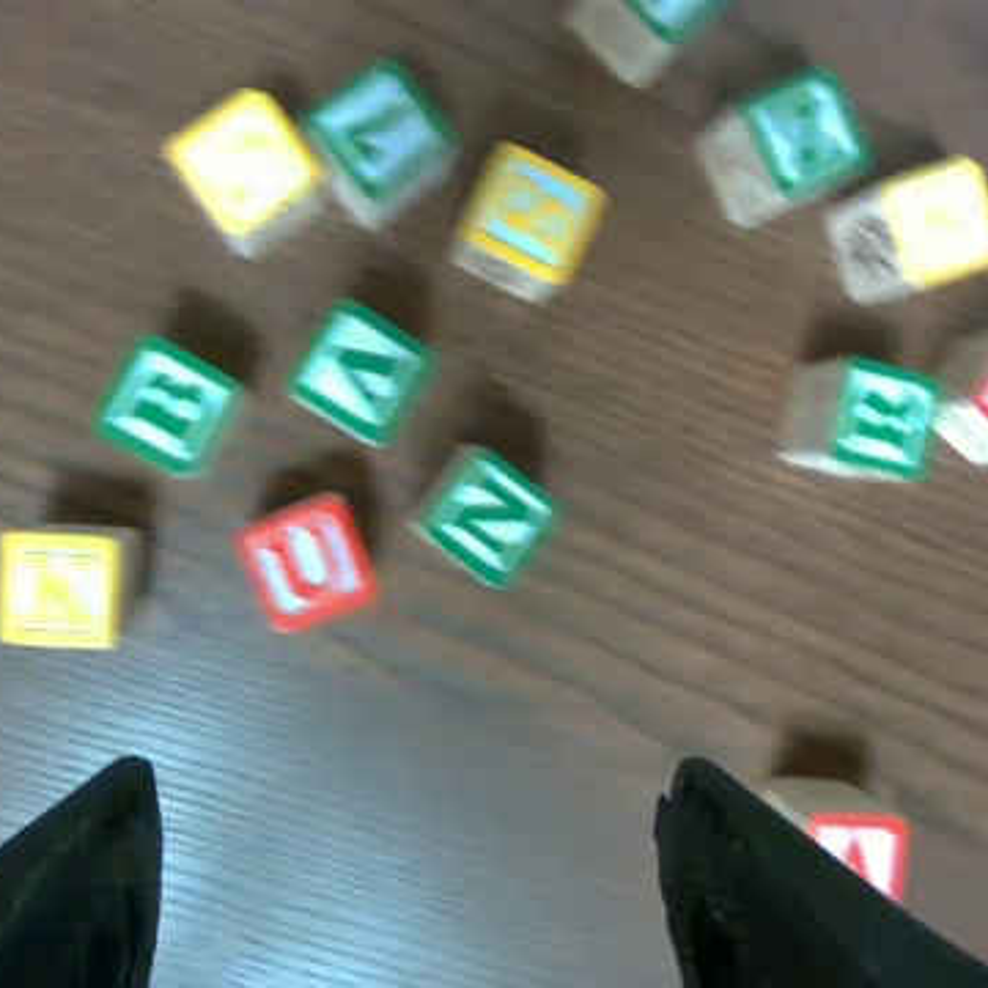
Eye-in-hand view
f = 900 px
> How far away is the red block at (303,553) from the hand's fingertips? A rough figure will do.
6 inches.
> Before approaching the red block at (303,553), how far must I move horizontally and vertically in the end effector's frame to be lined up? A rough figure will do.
Left 1 inch, down 2 inches.
